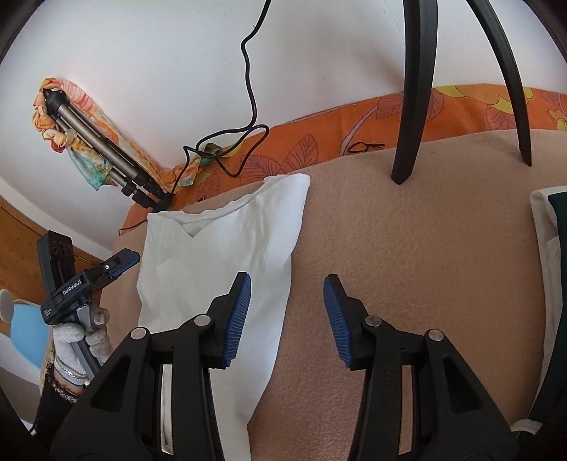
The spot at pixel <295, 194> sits 16.6 centimeters from the camera.
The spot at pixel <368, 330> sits 7.2 centimeters from the camera.
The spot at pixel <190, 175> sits 30.5 centimeters from the camera.
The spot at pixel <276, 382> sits 12.2 centimeters from the camera.
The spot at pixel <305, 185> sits 17.2 centimeters from the camera.
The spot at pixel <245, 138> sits 28.8 centimeters from the camera.
